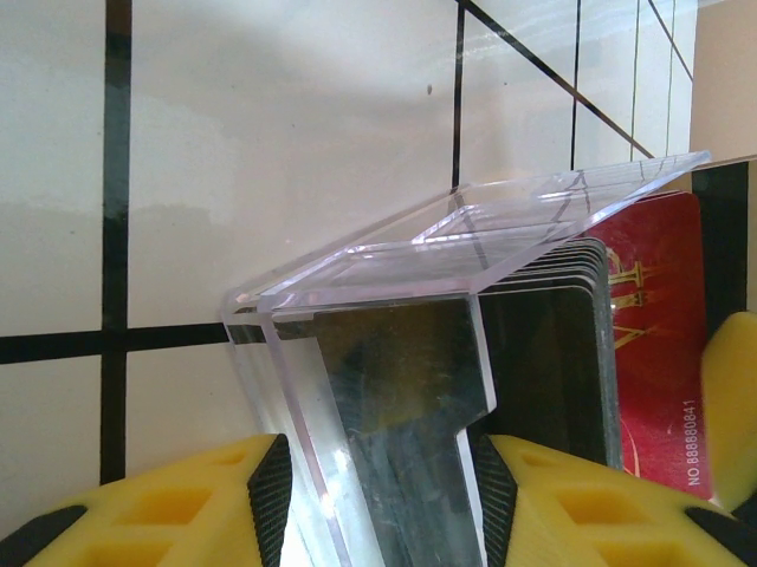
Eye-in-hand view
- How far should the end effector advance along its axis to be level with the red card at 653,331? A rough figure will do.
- 0.02 m
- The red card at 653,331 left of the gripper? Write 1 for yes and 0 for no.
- 0
